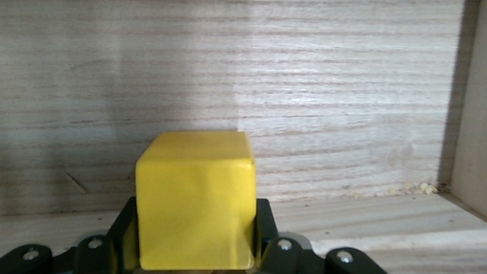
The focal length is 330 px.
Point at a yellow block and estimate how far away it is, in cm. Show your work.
Location: (195, 176)
Edge pixels: (137, 200), (255, 200)
Span in pixels = 255 − 137 = 118 px
Real span ≈ 4.8 cm
Distance = focal length × real span / span in pixels = 330 × 4.8 / 118 = 13.4 cm
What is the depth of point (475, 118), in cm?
18.9
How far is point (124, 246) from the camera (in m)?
0.12
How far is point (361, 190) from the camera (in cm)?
20.5
